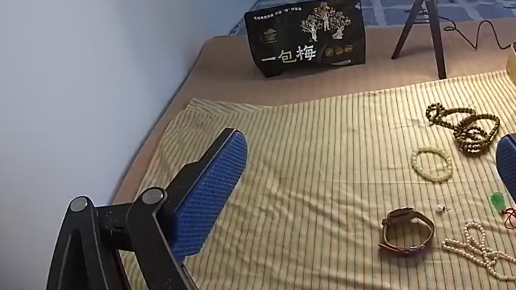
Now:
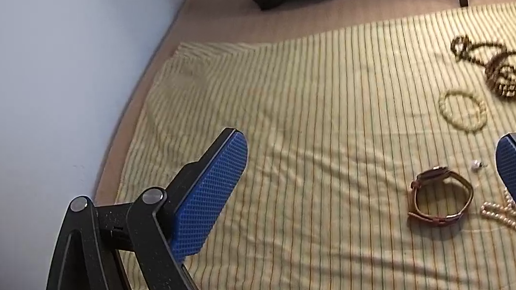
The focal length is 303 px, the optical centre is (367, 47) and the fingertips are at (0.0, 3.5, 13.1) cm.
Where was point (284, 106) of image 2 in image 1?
[281, 157]
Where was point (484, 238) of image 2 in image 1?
[445, 268]
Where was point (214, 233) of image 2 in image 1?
[214, 251]
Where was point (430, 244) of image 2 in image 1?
[397, 270]
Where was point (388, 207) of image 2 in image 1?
[362, 240]
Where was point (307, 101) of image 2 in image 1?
[300, 154]
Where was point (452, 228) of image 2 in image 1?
[416, 258]
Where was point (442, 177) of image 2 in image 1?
[409, 217]
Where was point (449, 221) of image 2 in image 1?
[413, 252]
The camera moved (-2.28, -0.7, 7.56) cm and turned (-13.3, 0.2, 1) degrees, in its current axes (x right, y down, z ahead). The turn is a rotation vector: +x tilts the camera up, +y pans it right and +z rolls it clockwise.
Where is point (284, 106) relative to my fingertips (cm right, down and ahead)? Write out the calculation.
In image 1: (281, 157)
Lens distortion: too large to triangulate
Depth ~ 35.7 cm
Right of the camera ~ -10.1 cm
Down from the camera ~ 7.2 cm
From the fingertips = (right, down, depth) - fingertips = (-10.1, 7.2, 35.7) - (0.0, 3.5, 13.1) = (-10.1, 3.7, 22.6) cm
Between the fingers? no
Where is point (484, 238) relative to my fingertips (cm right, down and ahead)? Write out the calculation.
In image 1: (445, 268)
Lens distortion: too large to triangulate
Depth ~ 22.3 cm
Right of the camera ~ 10.9 cm
Down from the camera ~ 17.7 cm
From the fingertips = (right, down, depth) - fingertips = (10.9, 17.7, 22.3) - (0.0, 3.5, 13.1) = (10.9, 14.2, 9.2) cm
Between the fingers? no
